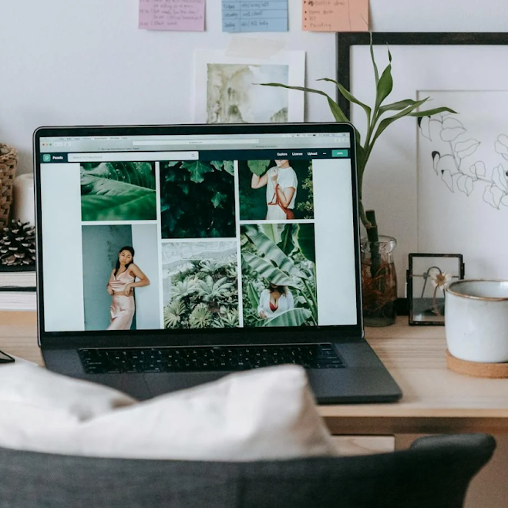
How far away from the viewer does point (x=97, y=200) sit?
1.74 m
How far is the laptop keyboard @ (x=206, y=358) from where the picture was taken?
1.68 m
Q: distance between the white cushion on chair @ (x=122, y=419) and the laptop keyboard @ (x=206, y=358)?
0.45 m
